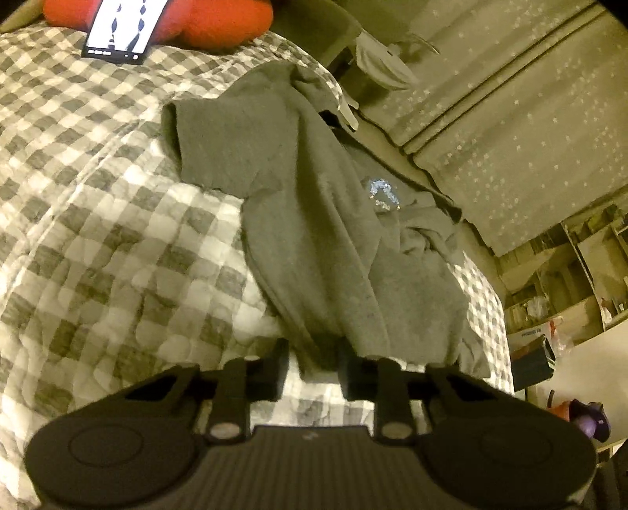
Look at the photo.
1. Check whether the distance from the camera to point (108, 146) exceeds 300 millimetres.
no
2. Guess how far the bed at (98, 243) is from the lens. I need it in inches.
4.7 inches
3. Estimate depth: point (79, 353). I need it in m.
0.096 metres
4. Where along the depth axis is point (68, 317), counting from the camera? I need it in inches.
3.9 inches
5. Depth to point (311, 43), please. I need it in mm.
415 millimetres
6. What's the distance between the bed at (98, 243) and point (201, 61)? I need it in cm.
26.2 centimetres
